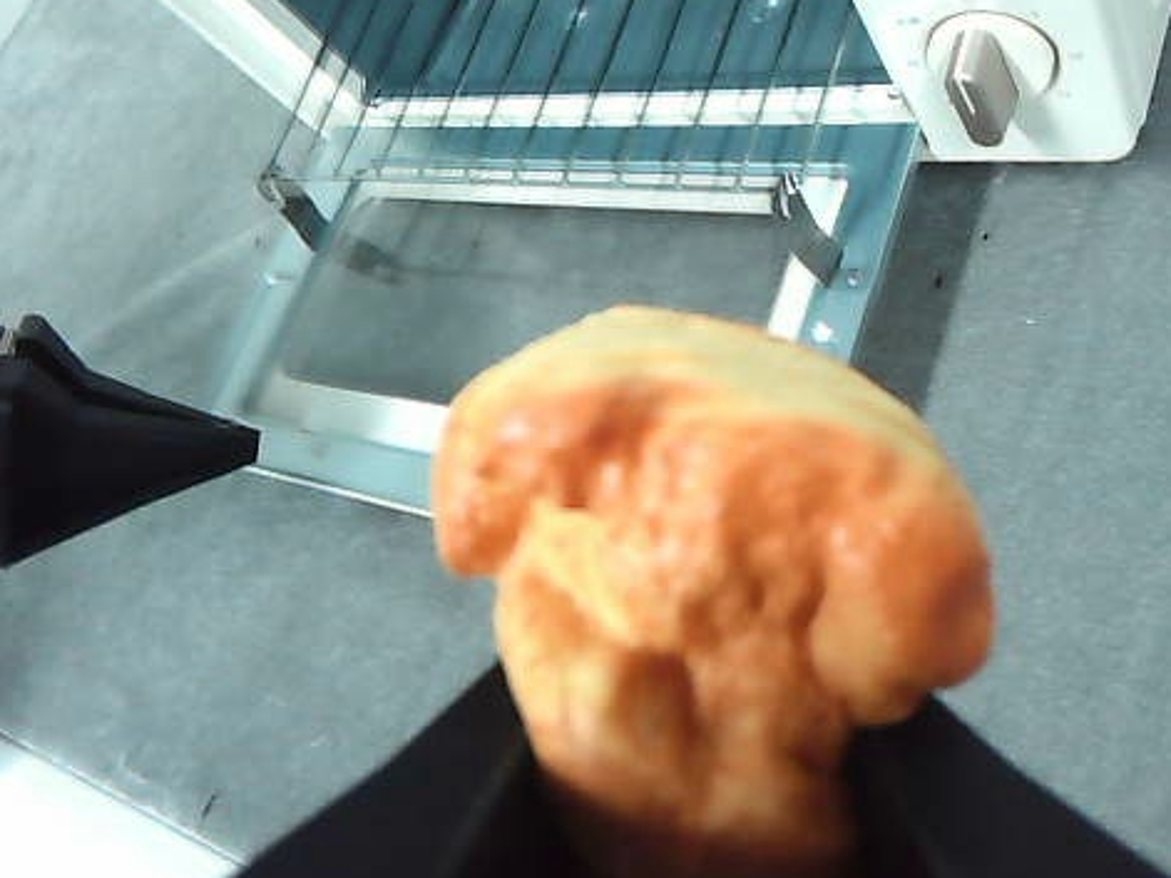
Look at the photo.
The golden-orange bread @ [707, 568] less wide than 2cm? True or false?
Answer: false
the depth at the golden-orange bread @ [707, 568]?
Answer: 8.2cm
